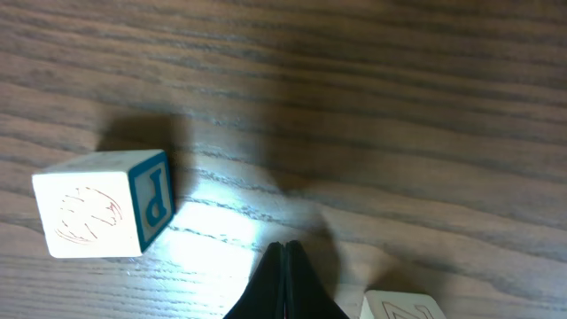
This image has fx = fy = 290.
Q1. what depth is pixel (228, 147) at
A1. Its depth is about 11.4 cm.

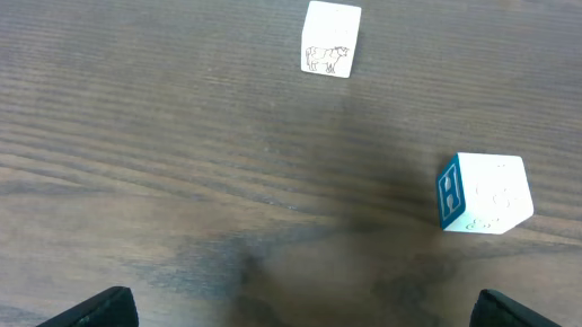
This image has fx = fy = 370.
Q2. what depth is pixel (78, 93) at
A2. Its depth is about 22.4 cm.

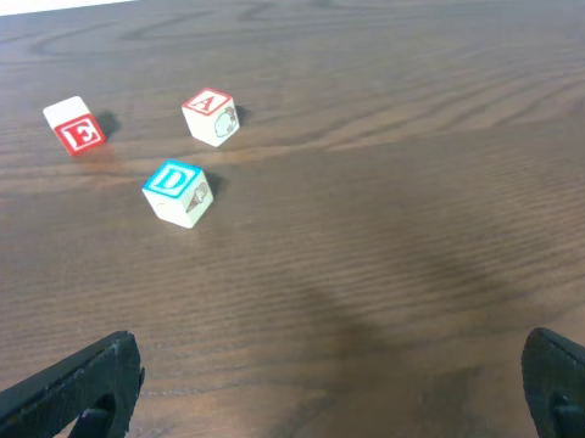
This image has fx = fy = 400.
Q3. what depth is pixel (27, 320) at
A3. Its depth is about 24.6 cm.

